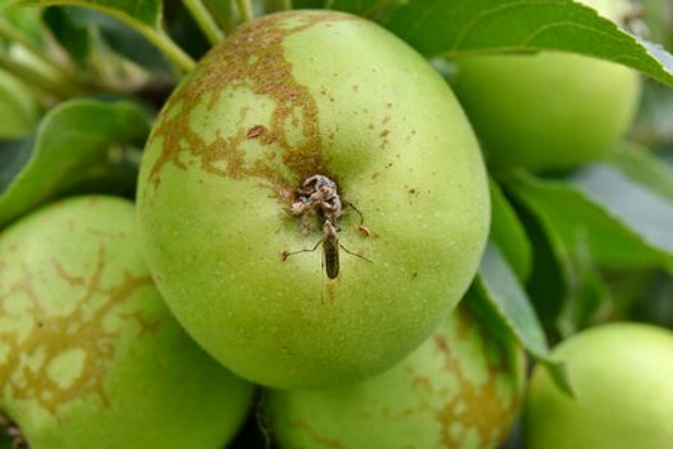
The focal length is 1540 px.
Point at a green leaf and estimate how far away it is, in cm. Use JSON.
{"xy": [516, 310], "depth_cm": 28.1}
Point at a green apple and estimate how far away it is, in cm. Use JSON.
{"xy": [260, 175], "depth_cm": 22.5}
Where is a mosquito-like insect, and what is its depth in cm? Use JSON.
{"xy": [329, 213], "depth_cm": 22.2}
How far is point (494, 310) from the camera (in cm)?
27.2
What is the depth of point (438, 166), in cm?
23.2
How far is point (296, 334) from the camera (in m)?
0.226
